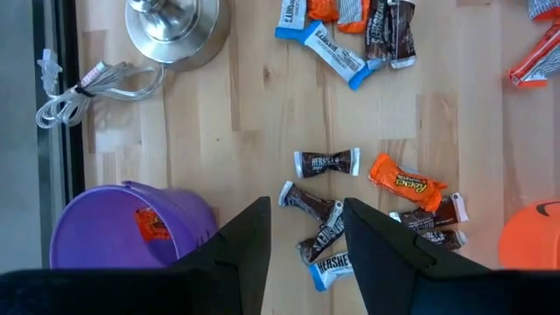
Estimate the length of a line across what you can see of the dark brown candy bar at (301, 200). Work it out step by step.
Real span ≈ 6.3 cm
Edge pixels: (281, 192), (330, 212)
Span in pixels = √((330 - 281)² + (212 - 192)²) = 53 px
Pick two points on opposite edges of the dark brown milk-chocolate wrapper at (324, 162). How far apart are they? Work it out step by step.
Real span ≈ 7.3 cm
Edge pixels: (295, 164), (359, 161)
Span in pixels = √((359 - 295)² + (164 - 161)²) = 64 px
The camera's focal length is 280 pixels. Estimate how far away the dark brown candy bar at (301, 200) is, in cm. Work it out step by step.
Distance = focal length × real span / span in pixels = 280 × 6.3 / 53 = 33.3 cm
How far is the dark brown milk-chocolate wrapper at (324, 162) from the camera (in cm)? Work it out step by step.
Distance = focal length × real span / span in pixels = 280 × 7.3 / 64 = 31.9 cm
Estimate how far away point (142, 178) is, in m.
0.390
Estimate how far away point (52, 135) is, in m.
0.400
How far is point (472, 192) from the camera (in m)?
0.311
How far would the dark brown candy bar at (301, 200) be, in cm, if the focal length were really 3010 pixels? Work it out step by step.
Distance = focal length × real span / span in pixels = 3010 × 6.3 / 53 = 357.8 cm
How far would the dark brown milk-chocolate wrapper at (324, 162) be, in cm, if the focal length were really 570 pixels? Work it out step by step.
Distance = focal length × real span / span in pixels = 570 × 7.3 / 64 = 65.0 cm
